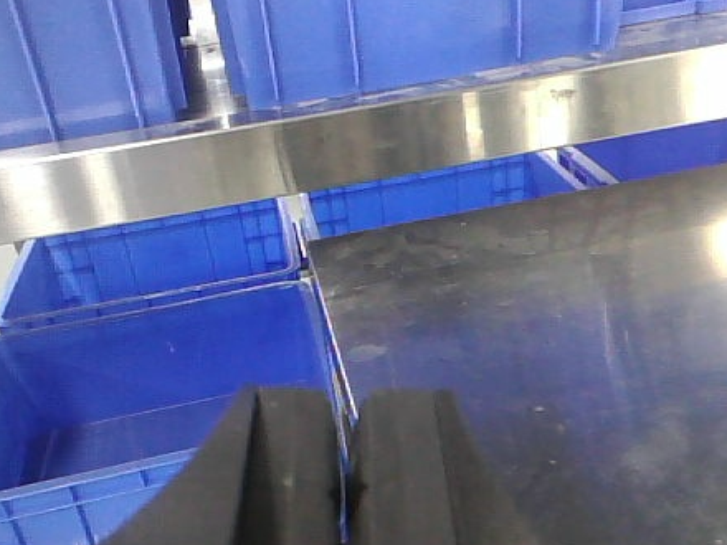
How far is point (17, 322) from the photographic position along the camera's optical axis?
1.082 metres

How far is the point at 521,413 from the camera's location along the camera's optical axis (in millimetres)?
433

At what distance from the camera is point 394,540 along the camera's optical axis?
0.085 metres

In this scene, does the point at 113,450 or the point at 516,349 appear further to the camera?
the point at 113,450

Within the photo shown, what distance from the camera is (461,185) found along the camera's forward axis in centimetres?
143.8

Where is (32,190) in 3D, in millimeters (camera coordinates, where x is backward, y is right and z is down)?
(-579, -239, -59)

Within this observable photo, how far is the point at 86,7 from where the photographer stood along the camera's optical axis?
0.577 metres

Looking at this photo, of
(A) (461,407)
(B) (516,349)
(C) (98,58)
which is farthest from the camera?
(C) (98,58)

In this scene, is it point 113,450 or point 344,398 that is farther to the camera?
point 113,450

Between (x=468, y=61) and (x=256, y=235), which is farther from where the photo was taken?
(x=256, y=235)

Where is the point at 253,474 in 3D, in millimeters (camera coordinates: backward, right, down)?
(-97, -13, 24)

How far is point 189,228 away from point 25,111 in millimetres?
793

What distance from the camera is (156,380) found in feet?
3.774

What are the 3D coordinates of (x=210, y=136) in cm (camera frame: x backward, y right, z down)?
(-58.5, -11.1, -9.9)

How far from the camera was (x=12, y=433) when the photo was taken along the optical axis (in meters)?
1.053

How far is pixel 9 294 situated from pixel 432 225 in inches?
31.07

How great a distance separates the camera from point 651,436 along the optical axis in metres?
0.407

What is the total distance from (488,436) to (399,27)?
359 mm

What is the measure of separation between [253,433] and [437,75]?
595 millimetres

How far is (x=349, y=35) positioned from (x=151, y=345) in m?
0.634

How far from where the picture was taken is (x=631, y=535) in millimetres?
354

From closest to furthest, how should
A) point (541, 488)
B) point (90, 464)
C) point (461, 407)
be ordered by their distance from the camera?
1. point (541, 488)
2. point (461, 407)
3. point (90, 464)

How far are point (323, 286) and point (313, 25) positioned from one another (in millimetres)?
209
